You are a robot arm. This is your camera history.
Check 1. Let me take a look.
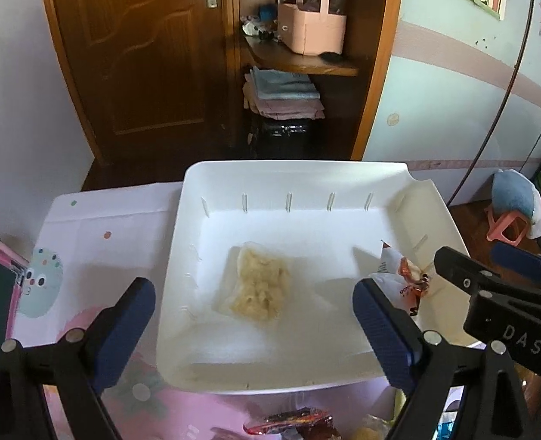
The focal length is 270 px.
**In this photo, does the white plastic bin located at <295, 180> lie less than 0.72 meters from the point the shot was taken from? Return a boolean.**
True

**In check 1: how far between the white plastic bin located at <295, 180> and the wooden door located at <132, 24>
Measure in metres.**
Approximately 1.157 meters.

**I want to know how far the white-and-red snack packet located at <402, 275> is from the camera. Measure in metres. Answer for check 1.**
Approximately 0.257 meters.

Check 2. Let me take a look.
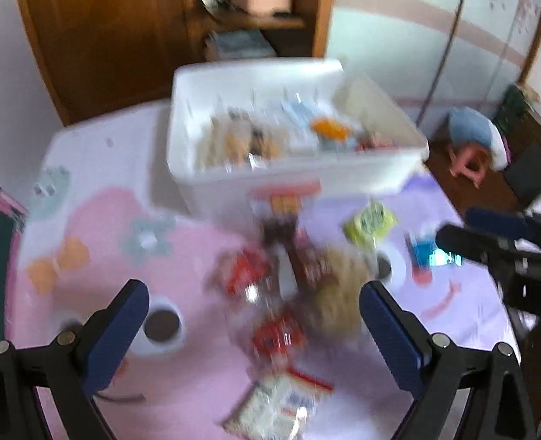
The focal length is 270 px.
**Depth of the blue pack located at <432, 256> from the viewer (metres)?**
Approximately 0.280 meters.

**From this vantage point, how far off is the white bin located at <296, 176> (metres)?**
Approximately 0.267 meters.

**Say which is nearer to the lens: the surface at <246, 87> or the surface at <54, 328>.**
The surface at <54, 328>.

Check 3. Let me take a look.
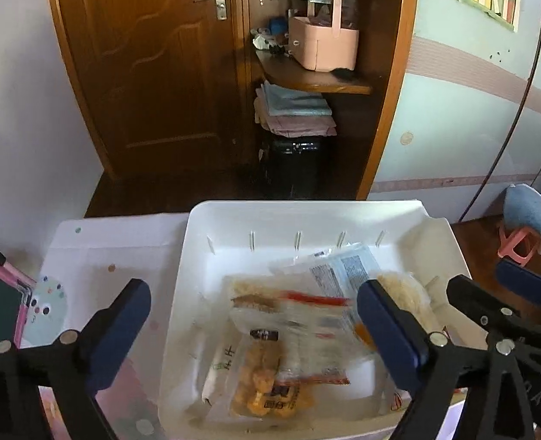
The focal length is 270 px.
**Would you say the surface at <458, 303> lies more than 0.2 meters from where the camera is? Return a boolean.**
False

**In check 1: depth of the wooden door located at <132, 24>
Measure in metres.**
Approximately 0.826 meters.

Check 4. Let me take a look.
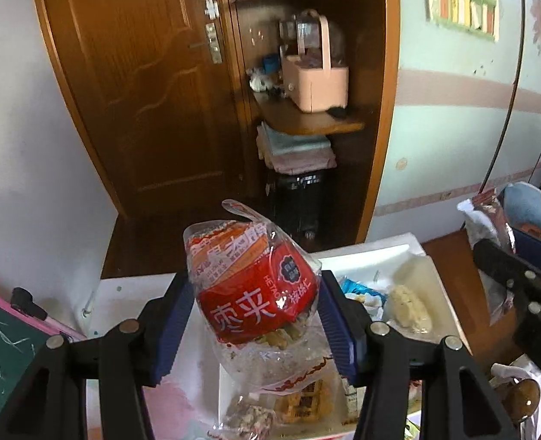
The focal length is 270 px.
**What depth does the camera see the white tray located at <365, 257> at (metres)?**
Approximately 0.378 meters.

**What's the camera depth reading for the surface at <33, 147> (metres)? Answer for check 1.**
Approximately 0.745 meters.

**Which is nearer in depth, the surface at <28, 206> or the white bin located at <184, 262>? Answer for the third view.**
The white bin located at <184, 262>.

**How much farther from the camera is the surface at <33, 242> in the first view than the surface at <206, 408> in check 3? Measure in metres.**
0.532 meters.

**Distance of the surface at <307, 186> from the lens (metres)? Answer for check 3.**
Approximately 1.163 meters.

